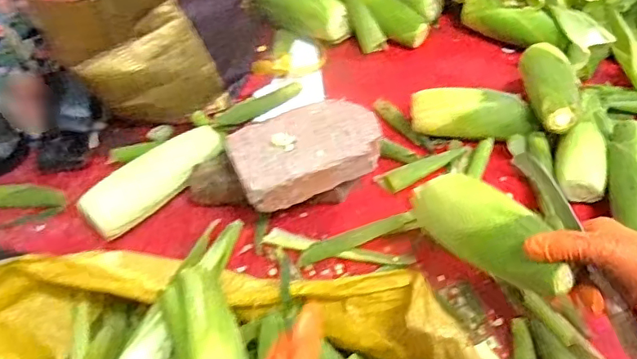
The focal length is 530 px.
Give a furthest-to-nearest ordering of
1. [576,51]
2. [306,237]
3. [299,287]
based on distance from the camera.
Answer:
[576,51]
[306,237]
[299,287]

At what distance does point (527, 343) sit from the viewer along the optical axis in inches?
21.90

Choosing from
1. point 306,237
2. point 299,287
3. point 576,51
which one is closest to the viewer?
point 299,287

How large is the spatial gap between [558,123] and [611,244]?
0.31 m

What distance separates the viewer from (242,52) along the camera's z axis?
2.981ft

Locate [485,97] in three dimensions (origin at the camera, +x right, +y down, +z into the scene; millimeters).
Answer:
(238, -116, 717)

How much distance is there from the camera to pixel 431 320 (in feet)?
1.70

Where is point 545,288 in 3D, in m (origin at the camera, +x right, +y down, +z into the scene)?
(0.190, 0.092, 0.417)

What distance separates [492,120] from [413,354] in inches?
13.13

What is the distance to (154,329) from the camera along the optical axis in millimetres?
641

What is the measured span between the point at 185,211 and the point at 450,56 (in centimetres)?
50.3

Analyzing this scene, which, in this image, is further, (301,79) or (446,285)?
(301,79)

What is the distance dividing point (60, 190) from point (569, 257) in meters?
0.67

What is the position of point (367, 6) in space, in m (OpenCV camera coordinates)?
(0.087, -0.292, 0.886)

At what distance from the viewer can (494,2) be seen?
0.84m

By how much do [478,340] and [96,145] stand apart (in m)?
0.60

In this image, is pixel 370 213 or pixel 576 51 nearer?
pixel 370 213

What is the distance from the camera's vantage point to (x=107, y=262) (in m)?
0.66

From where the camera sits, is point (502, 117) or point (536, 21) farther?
point (536, 21)

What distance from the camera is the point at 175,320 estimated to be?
23.93 inches

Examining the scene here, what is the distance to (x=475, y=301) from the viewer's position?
61.3 cm

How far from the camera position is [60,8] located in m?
0.66

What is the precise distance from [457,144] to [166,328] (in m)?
0.44
